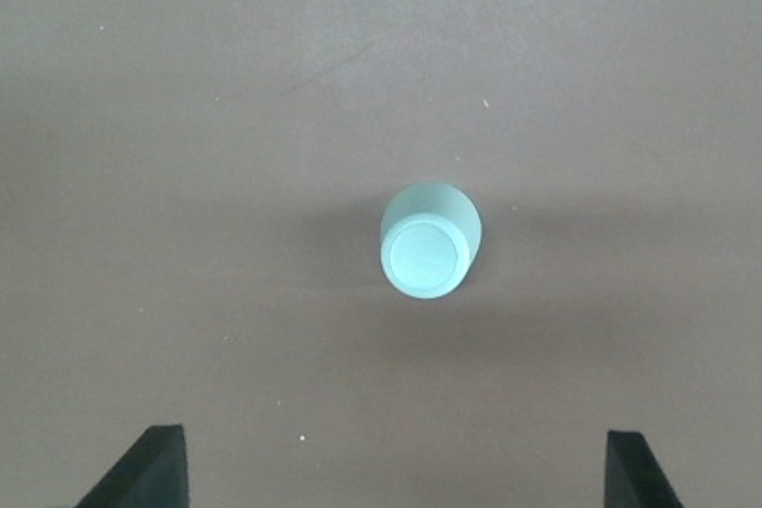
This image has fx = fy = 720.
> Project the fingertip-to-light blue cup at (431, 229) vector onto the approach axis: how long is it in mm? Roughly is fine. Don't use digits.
two hundred eighty-nine millimetres
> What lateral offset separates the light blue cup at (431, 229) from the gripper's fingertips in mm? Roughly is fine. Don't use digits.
two millimetres right
